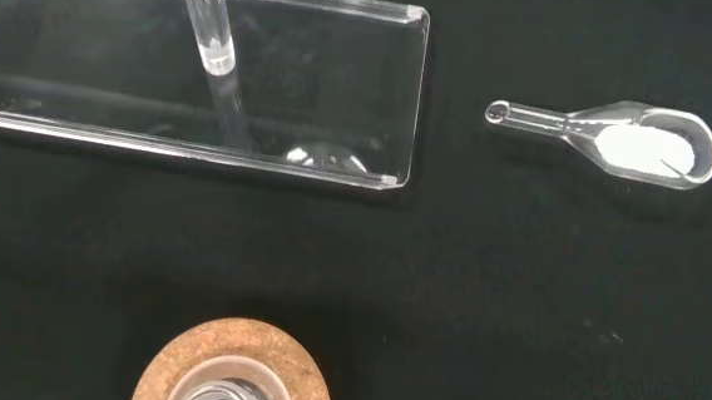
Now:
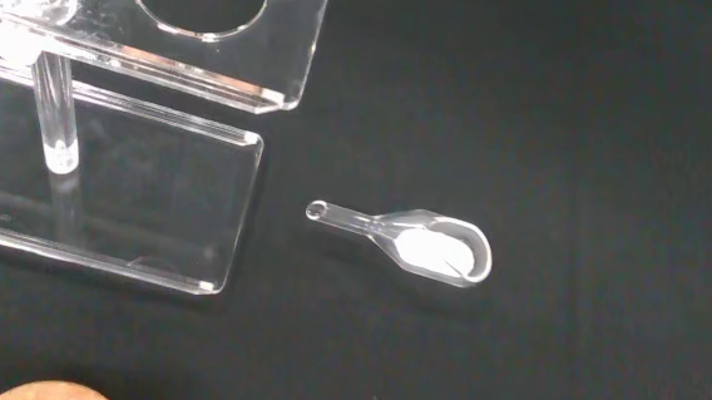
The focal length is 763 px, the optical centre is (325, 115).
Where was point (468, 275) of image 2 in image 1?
[689, 174]
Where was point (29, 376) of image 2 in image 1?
[206, 314]
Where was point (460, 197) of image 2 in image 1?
[670, 82]
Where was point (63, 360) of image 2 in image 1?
[239, 291]
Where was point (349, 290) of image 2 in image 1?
[543, 200]
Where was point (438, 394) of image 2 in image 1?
[660, 312]
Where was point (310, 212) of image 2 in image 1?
[490, 115]
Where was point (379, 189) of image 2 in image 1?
[568, 81]
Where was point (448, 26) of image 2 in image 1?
out of view
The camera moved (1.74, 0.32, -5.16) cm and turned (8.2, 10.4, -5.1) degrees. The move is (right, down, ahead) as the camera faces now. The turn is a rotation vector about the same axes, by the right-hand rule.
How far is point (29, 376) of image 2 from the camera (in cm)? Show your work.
Same point in image 1: (206, 314)
Lens distortion: small
With the camera's turn undone = (206, 314) rotated by (-8.2, -10.4, 5.1) degrees = (24, 430)
Parallax in y = 430 - 376 = 54 px
Pixels from centre = 430 - 115 = 315 px
Depth = (focal length × move down - pixels from centre × move ahead) / parallax = (763 × 0.32 - 315 × (-5.16)) / 54 = (244.16 - (-1625.4)) / 54 = 1869.56 / 54 = 34.6 cm
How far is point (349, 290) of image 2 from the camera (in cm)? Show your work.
Same point in image 1: (543, 200)
Lens distortion: small
With the camera's turn undone = (543, 200) rotated by (-8.2, -10.4, 5.1) degrees = (390, 321)
Parallax in x = 390 - 349 = 41 px
Pixels from centre = 390 - 325 = 65 px
Depth = (focal length × move right - pixels from centre × move ahead) / parallax = (763 × 1.74 - 65 × (-5.16)) / 41 = (1327.62 - (-335.4)) / 41 = 1663.02 / 41 = 40.6 cm
